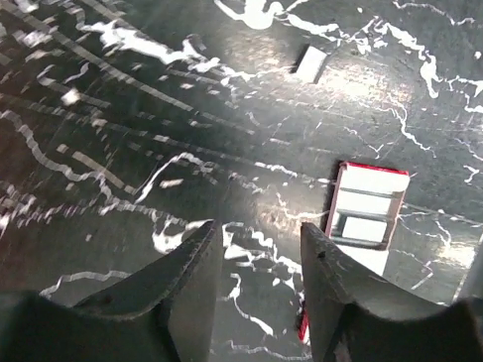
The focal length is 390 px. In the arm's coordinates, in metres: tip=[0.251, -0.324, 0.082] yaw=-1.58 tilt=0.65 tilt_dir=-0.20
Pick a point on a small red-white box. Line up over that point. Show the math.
Small red-white box: at (368, 213)
Where the gripper would land: (243, 188)
Gap right in the picture ≈ 0.072 m
Gap up in the picture ≈ -0.015 m
Picture right, in the arm's axes = (cos(yaw), sin(yaw)) = (cos(-1.58), sin(-1.58)) = (-0.009, -1.000)
Picture up, in the arm's axes = (-sin(yaw), cos(yaw)) = (1.000, -0.009)
Move = gap right × picture right + gap up × picture up = 0.072 × (-0.009, -1.000) + (-0.015) × (1.000, -0.009) = (-0.016, -0.072) m
New position = tip + move = (0.251, -0.324) + (-0.016, -0.072) = (0.235, -0.396) m
Distance to move = √((-0.016)² + (-0.072)²) = 0.074 m
Lined up before the move (within 0.02 m)? 0.074 ≥ 0.02, so no
